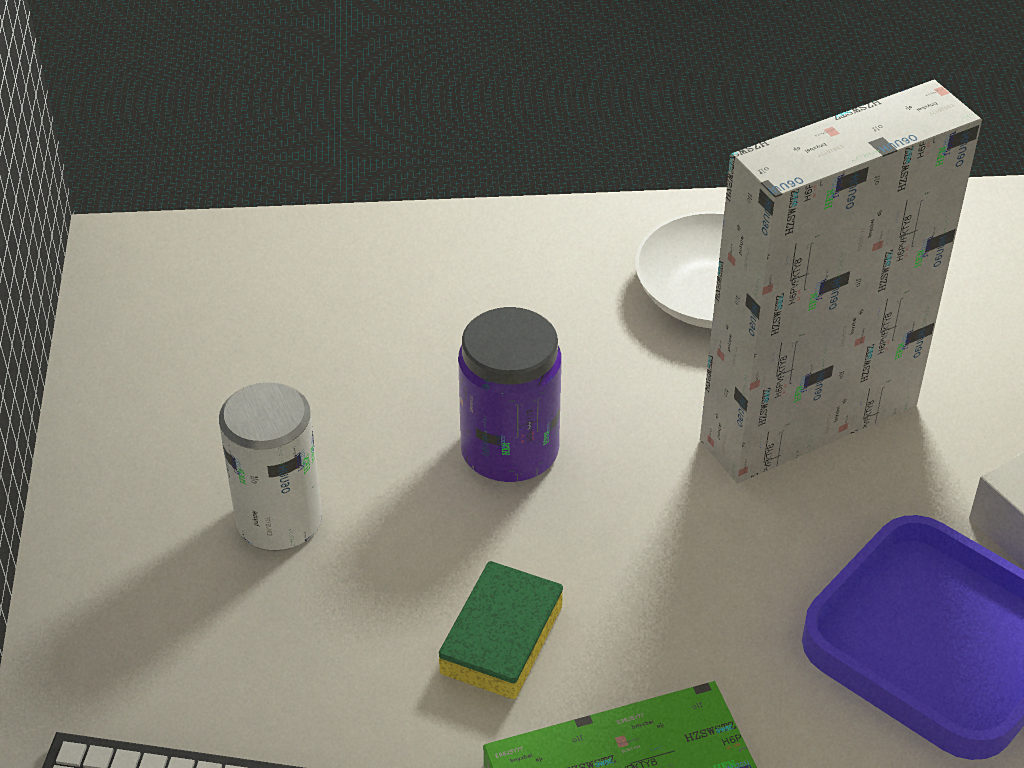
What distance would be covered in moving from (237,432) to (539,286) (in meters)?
0.38

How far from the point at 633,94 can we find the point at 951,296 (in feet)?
5.42

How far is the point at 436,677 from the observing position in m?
1.31

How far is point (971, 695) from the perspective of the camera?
129.6 cm

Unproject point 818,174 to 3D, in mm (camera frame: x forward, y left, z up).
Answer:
(1246, -208, 142)

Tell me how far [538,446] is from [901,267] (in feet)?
1.00

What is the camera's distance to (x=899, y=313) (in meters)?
1.40

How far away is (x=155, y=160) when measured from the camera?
3050mm

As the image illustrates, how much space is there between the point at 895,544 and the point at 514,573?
11.53 inches

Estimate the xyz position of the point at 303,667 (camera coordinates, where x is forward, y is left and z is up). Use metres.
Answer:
(1.317, 0.149, -0.203)

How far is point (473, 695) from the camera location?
130.0cm

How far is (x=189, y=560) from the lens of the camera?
138.5 cm

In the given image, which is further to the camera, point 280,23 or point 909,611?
point 280,23

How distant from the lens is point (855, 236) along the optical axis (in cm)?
130.4

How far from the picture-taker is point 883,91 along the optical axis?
125.29 inches

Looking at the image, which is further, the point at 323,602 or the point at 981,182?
the point at 981,182
